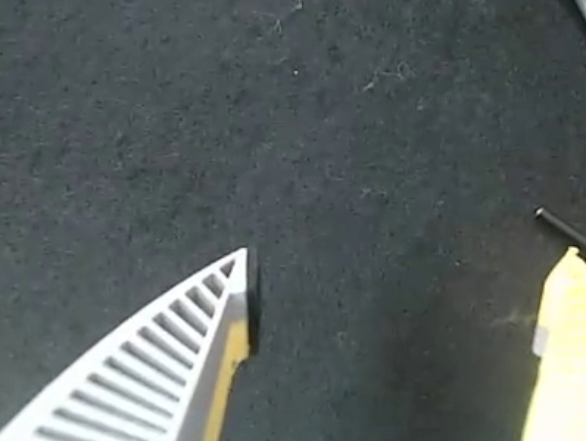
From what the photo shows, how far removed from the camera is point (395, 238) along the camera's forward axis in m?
0.193

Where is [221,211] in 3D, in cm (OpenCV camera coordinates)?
(-2.1, -0.3, 19.6)

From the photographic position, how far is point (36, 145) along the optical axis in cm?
20.1

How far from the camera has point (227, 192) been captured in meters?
0.197

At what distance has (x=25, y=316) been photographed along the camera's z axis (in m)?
0.190

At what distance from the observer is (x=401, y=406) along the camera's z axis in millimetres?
183

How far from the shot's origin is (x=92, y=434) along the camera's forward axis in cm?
8.6

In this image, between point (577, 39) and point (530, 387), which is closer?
point (530, 387)

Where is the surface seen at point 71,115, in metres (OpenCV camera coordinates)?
(-0.068, -0.032, 0.203)

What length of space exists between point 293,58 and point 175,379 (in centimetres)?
13.3

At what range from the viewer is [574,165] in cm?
19.8

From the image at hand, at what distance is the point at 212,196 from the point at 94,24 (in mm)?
69

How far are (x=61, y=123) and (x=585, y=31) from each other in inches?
6.51

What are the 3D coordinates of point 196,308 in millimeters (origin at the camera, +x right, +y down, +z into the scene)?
(-16, 14, 109)

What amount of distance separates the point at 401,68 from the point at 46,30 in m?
0.113

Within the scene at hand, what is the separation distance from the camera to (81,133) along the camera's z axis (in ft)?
0.661

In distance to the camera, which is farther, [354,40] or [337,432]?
[354,40]

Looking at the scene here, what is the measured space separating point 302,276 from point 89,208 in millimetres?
65

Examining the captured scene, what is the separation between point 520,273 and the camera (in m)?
0.191

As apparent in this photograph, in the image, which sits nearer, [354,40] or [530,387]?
[530,387]

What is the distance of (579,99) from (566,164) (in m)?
0.022
